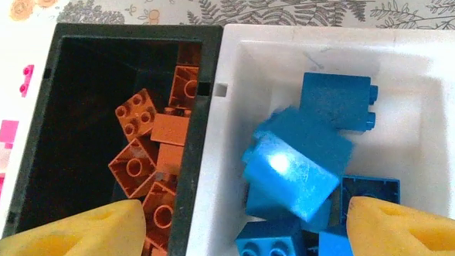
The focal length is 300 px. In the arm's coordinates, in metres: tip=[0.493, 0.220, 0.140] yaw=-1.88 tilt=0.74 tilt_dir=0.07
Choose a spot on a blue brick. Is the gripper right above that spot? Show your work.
Blue brick: pixel (272, 250)
Where the gripper would land: (285, 197)
Offset right in the picture ≈ -0.009 m
Offset up in the picture ≈ -0.026 m
Picture right, in the arm's axes = (cos(yaw), sin(yaw)) = (cos(-1.88), sin(-1.88)) = (-0.304, -0.953)
Picture up, in the arm's axes = (-sin(yaw), cos(yaw)) = (0.953, -0.304)
Move = offset right × picture right + offset up × picture up = -0.009 × (-0.304, -0.953) + (-0.026) × (0.953, -0.304) = (-0.022, 0.016) m
Target = tip + move = (0.493, 0.220) + (-0.022, 0.016) = (0.471, 0.236) m
Length of the move = √((-0.022)² + 0.016²) = 0.027 m
Lined up (within 0.02 m)? 0.027 ≥ 0.02, so no
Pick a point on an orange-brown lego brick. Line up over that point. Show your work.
Orange-brown lego brick: pixel (184, 87)
Where the gripper would land: (285, 197)
Offset right in the picture ≈ -0.075 m
Offset up in the picture ≈ 0.074 m
Picture right, in the arm's axes = (cos(yaw), sin(yaw)) = (cos(-1.88), sin(-1.88)) = (-0.304, -0.953)
Picture up, in the arm's axes = (-sin(yaw), cos(yaw)) = (0.953, -0.304)
Move = offset right × picture right + offset up × picture up = -0.075 × (-0.304, -0.953) + 0.074 × (0.953, -0.304) = (0.093, 0.049) m
Target = tip + move = (0.493, 0.220) + (0.093, 0.049) = (0.586, 0.269) m
Length of the move = √(0.093² + 0.049²) = 0.105 m
Already lined up (within 0.02 m)? 0.105 ≥ 0.02, so no
